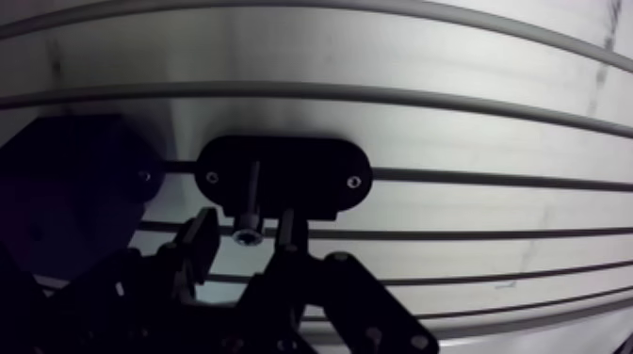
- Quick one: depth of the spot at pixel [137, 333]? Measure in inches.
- It's 3.2 in away.
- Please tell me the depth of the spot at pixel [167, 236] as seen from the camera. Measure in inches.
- Its depth is about 9.6 in.
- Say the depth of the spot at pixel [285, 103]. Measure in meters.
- It's 0.192 m away.
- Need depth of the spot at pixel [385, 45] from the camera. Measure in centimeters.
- I'd say 17.4 cm.
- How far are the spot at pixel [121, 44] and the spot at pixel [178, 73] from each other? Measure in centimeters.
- 3.9 cm
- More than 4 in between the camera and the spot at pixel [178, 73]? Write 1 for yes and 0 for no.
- 1
